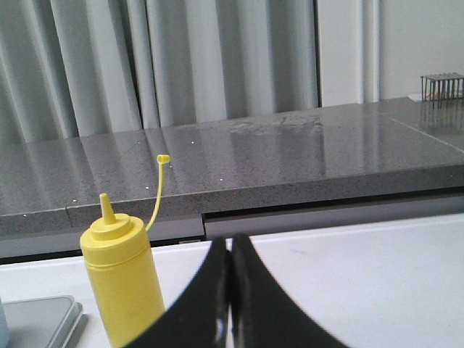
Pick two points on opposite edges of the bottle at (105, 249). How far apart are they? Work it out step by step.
Real size ≈ 6.4 cm
Edges: (81, 249), (151, 251)
Apparent size = sqrt((151 - 81)^2 + (251 - 249)^2) = 70 px
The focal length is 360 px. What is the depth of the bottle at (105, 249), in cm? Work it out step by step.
Depth = focal length * real size / apparent size = 360 * 6.4 / 70 = 32.9 cm
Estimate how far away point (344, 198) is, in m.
0.637
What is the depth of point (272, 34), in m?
1.111
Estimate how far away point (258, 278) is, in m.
0.086
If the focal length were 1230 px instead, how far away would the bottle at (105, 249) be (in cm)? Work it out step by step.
Depth = focal length * real size / apparent size = 1230 * 6.4 / 70 = 112.5 cm
